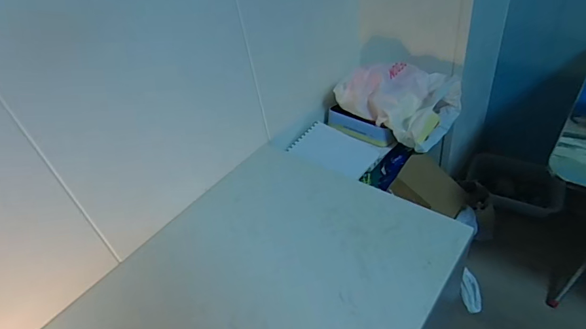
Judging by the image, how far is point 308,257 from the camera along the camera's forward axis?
70.7 centimetres

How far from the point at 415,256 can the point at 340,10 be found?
0.654 meters

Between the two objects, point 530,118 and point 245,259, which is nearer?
point 245,259

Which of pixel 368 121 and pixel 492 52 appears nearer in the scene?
pixel 368 121

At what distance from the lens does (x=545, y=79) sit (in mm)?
1156

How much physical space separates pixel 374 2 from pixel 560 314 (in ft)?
3.313

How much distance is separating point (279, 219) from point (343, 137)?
0.359 metres

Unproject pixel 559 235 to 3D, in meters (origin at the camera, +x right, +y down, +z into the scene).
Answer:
(0.763, 0.203, 1.086)

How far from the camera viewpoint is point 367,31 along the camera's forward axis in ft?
3.492

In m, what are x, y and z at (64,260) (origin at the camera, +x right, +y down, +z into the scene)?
(-0.356, 0.152, 0.666)

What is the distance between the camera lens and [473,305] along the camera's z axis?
0.869 metres

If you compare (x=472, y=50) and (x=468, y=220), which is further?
(x=472, y=50)

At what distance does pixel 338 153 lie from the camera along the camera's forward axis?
1021 millimetres

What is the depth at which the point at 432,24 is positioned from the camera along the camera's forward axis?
3.136ft

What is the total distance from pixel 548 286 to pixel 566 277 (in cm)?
5.6

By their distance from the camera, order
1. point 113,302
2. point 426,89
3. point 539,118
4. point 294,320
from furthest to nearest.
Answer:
point 539,118
point 426,89
point 113,302
point 294,320

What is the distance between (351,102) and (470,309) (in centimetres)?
56.4

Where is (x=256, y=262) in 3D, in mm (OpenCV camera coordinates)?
(-63, 173, 714)

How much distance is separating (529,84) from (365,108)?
59.6 cm

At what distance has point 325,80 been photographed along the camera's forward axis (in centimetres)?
108.4

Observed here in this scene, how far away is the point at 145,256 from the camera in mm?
755

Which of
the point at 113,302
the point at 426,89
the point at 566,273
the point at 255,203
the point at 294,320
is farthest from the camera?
the point at 566,273

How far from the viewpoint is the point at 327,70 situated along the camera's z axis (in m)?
1.077
